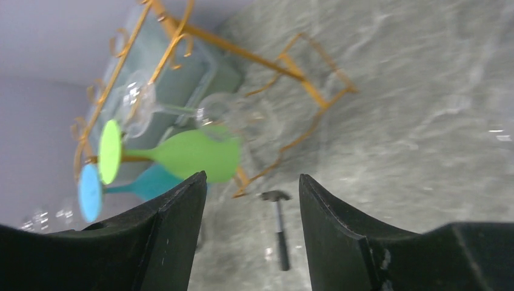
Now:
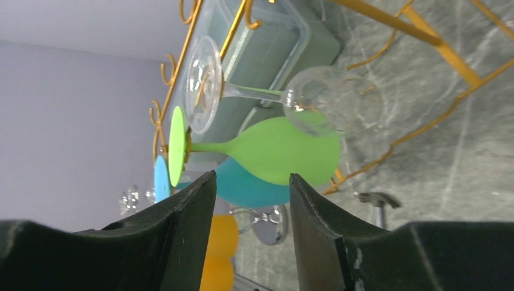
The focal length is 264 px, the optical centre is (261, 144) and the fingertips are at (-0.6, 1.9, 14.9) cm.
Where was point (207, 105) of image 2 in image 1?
[142, 116]
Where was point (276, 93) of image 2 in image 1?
[190, 110]
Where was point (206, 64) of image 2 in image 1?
[140, 86]
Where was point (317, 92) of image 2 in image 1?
[221, 112]
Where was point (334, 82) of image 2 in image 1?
[233, 105]
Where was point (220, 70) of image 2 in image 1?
[152, 90]
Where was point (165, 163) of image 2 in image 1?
[95, 170]
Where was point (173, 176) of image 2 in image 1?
[106, 179]
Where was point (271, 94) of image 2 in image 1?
[187, 111]
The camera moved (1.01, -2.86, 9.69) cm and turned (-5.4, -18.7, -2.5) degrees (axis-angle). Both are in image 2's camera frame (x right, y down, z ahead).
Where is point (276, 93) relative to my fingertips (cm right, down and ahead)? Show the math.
Match in image 1: (190, 110)
Lens distortion: small
Without the rotation = (190, 110) rotated by (5.4, 18.7, 2.5) degrees = (279, 84)
Parallax in y = 84 - 93 = -9 px, too small to triangulate
Estimated depth ≈ 22.2 cm
Right of the camera = (x - centre x) × depth / focal length = (276 - 261) × 22.2 / 264 = 1.3 cm
Down from the camera = (y - centre y) × depth / focal length = (93 - 144) × 22.2 / 264 = -4.3 cm
From the fingertips = (right, down, depth) - fingertips = (1.3, -4.3, 22.2) - (-0.6, 1.9, 14.9) = (1.9, -6.2, 7.3) cm
Between the fingers? no
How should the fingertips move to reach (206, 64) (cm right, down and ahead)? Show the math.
Match in image 1: (140, 86)
Lens distortion: small
Without the rotation = (140, 86) rotated by (5.4, 18.7, 2.5) degrees = (235, 62)
Parallax in x = 235 - 206 = 29 px
Pixels from centre = 235 - 261 = -26 px
Depth = (focal length × move right - pixels from centre × move ahead) / parallax = (264 × 1.01 - (-26) × 9.69) / 29 = (266.64 - (-251.94)) / 29 = 518.58 / 29 = 17.9 cm
Right of the camera = (x - centre x) × depth / focal length = (206 - 261) × 17.9 / 264 = -3.7 cm
Down from the camera = (y - centre y) × depth / focal length = (64 - 144) × 17.9 / 264 = -5.4 cm
From the fingertips = (right, down, depth) - fingertips = (-3.7, -5.4, 17.9) - (-0.6, 1.9, 14.9) = (-3.1, -7.3, 3.0) cm
Between the fingers? no
